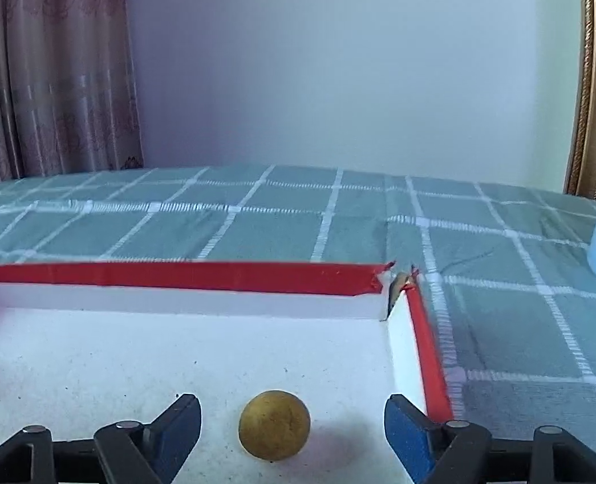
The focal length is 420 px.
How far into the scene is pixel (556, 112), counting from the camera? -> 79.3 centimeters
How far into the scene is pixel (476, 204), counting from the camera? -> 45.4 centimeters
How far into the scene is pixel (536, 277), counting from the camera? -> 30.4 centimeters
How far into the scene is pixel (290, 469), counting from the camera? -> 15.6 centimeters
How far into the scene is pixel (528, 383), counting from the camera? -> 19.7 centimeters
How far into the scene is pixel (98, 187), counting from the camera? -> 52.8 centimeters
